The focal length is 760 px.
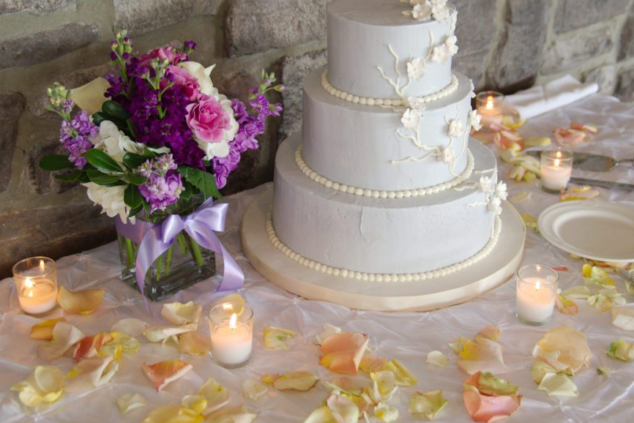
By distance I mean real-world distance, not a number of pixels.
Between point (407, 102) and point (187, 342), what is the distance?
1.64ft

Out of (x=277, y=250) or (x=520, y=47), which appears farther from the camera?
(x=520, y=47)

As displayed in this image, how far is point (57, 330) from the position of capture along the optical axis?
117 cm

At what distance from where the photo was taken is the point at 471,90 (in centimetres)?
127

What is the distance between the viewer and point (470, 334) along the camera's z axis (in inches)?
46.7

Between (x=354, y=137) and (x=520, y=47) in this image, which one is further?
(x=520, y=47)

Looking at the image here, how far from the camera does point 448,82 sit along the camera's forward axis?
49.8 inches

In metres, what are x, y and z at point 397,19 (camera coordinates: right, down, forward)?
(0.12, -0.30, 1.18)

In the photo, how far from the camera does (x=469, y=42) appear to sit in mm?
1912

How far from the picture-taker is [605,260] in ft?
4.30

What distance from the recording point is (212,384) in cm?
107

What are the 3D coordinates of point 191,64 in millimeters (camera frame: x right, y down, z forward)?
(-190, -222, 1154)

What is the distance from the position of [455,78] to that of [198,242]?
0.51 m

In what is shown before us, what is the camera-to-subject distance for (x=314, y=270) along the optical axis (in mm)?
1290

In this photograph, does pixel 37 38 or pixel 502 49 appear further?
pixel 502 49

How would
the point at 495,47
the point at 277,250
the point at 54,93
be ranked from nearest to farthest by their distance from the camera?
the point at 54,93 < the point at 277,250 < the point at 495,47

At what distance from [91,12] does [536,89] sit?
118 cm

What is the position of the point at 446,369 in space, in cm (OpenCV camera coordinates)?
(19, 23, 111)

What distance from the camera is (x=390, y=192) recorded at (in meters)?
1.24

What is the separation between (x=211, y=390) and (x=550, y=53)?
59.0 inches

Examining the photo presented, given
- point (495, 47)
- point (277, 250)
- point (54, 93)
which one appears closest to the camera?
point (54, 93)

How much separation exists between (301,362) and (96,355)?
30 centimetres

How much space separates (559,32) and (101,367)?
1591 mm
